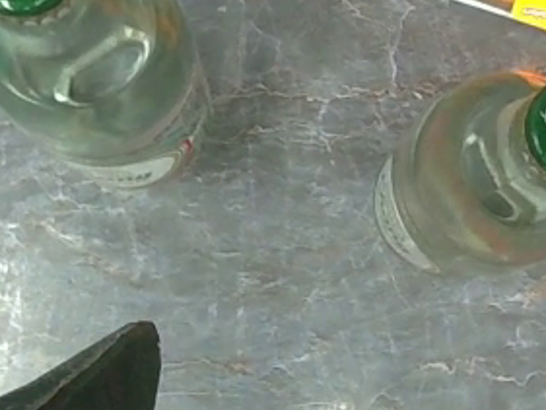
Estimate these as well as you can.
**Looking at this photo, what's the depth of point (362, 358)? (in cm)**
33.7 cm

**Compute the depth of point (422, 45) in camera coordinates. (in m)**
0.354 m

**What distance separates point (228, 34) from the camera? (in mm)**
355 mm

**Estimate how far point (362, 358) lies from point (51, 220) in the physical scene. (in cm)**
14.9 cm

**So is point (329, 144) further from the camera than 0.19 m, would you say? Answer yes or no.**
yes

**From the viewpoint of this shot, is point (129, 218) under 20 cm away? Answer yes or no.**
no

